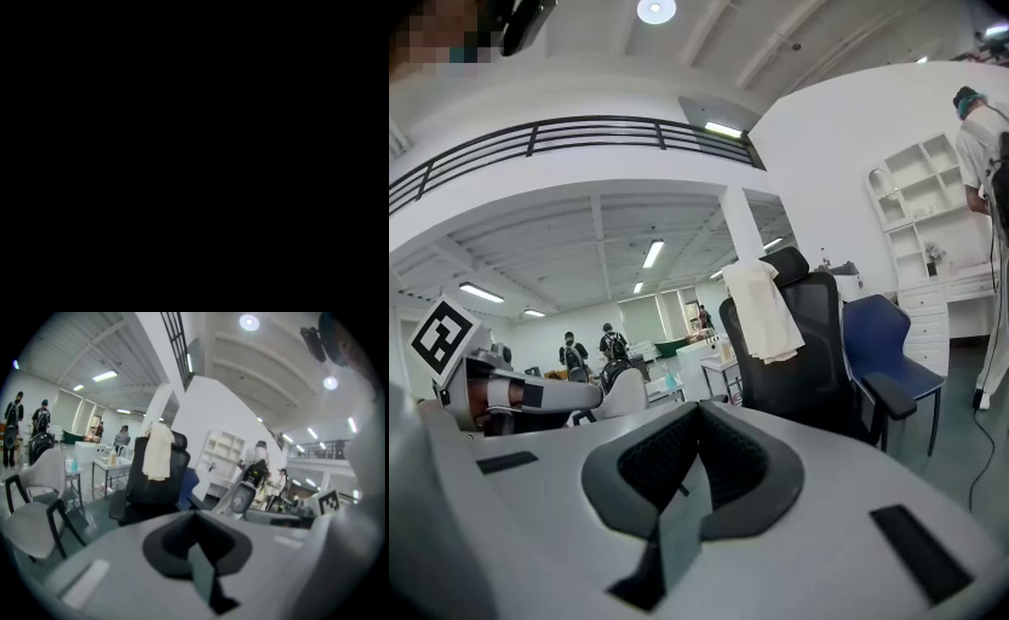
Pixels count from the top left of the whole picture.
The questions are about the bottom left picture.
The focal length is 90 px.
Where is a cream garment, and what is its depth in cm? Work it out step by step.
Position in the image: (158, 451)
Edges: (145, 449), (171, 451)
Apparent size = sqrt((171 - 145)^2 + (451 - 449)^2) = 26 px
True size: about 20.7 cm
Distance = focal length * true size / apparent size = 90 * 20.7 / 26 = 71.7 cm
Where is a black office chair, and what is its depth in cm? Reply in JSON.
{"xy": [150, 492], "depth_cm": 71.5}
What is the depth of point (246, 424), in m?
2.372
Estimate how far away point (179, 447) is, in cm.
83.8
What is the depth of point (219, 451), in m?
2.405
